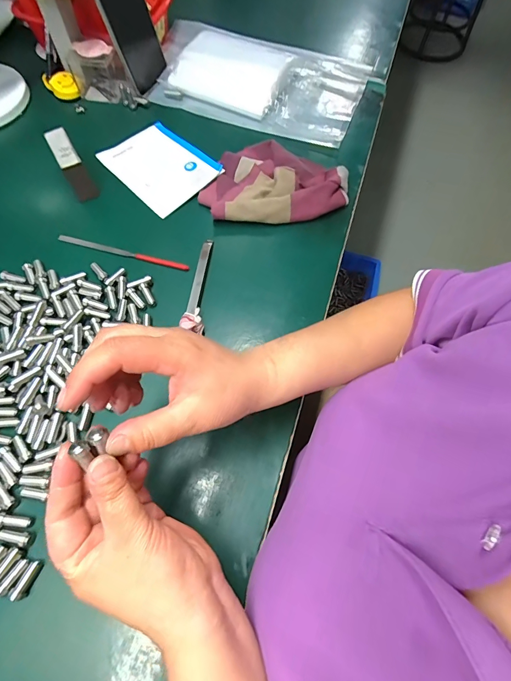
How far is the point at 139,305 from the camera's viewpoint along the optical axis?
15.31 inches

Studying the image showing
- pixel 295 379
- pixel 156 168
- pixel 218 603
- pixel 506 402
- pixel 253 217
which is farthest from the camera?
pixel 156 168

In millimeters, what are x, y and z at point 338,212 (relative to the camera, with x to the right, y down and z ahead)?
(101, -157, 445)

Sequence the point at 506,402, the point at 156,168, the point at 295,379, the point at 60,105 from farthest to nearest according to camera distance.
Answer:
the point at 60,105 > the point at 156,168 > the point at 295,379 > the point at 506,402

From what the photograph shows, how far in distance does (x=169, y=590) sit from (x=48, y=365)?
245 mm

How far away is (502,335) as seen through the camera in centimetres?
20.9

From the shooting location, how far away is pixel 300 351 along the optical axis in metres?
0.28

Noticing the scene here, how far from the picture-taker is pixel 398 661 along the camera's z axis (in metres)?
0.17

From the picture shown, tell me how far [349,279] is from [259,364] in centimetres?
107.1

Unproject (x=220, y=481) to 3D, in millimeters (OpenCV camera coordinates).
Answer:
(-31, 124, 320)

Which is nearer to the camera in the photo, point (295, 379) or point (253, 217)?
point (295, 379)

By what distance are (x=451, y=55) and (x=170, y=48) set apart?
1.96 metres

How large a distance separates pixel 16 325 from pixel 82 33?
463mm

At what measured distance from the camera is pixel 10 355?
1.159ft

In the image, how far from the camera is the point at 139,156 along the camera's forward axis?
0.48 metres

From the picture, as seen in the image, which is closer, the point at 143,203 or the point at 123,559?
the point at 123,559

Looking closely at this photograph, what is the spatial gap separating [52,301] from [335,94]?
1.591 ft

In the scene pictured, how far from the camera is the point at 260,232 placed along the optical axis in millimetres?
435

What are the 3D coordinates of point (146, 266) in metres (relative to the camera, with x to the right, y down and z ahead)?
(-0.124, -0.085, 0.416)

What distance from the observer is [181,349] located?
0.22m

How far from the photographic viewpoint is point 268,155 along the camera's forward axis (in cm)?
47.0

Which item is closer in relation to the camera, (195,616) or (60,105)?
(195,616)

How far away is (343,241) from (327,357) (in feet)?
0.66
